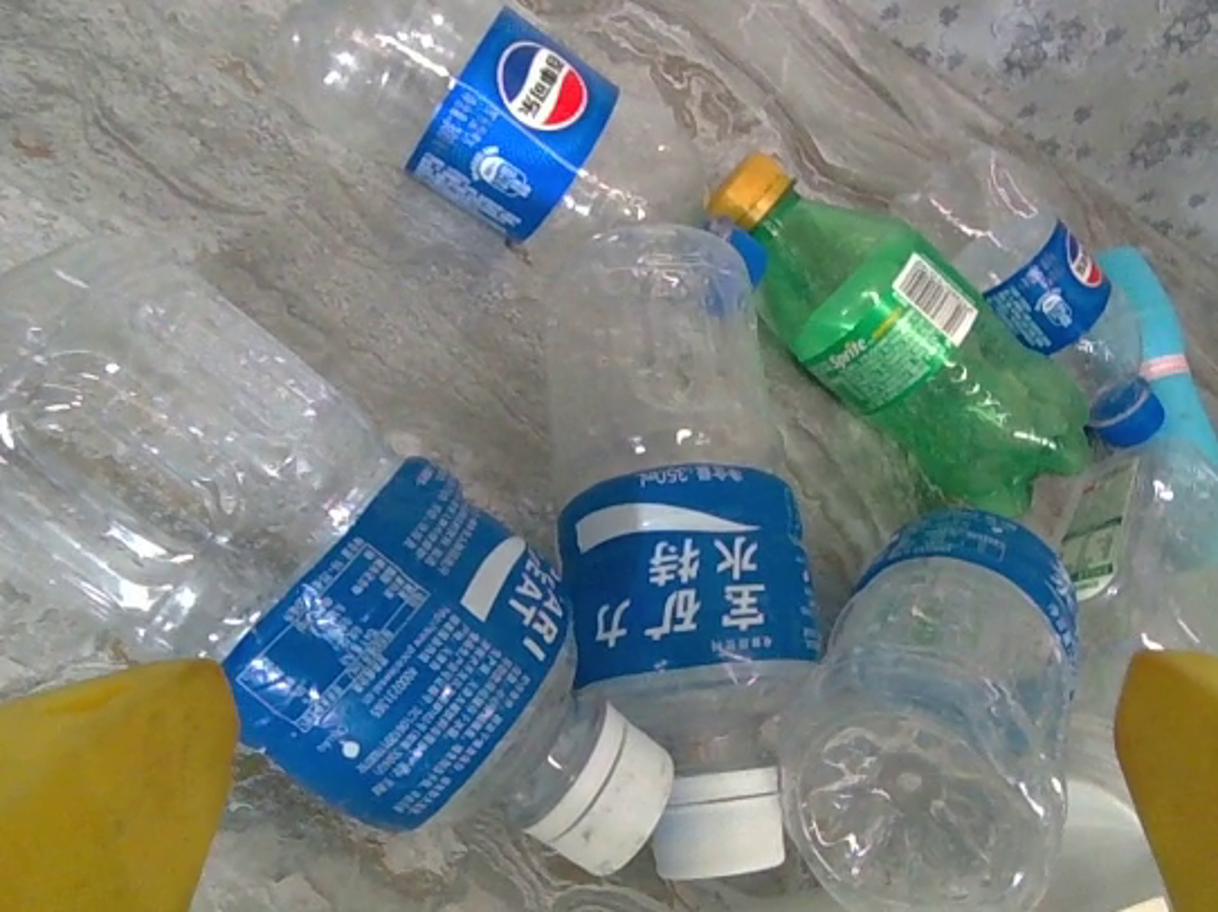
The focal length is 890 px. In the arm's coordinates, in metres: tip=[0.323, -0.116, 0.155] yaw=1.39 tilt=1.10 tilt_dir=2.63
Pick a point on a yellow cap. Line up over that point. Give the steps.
Yellow cap: pixel (751, 189)
Spot straight below the gripper: (404, 792)
Offset right in the image ≈ 0.090 m
Offset up in the image ≈ 0.192 m
Image right, in the arm's axes = (cos(yaw), sin(yaw)) = (cos(1.39), sin(1.39)) = (0.180, 0.984)
Image up, in the arm's axes = (-sin(yaw), cos(yaw)) = (-0.984, 0.180)
Move = offset right × image right + offset up × image up = 0.090 × (0.180, 0.984) + 0.192 × (-0.984, 0.180) = (-0.173, 0.123) m
Target = tip + move = (0.323, -0.116) + (-0.173, 0.123) = (0.150, 0.007) m
Distance to move = √((-0.173)² + 0.123²) = 0.212 m
Lined up before moving (within 0.02 m)? 0.212 ≥ 0.02, so no
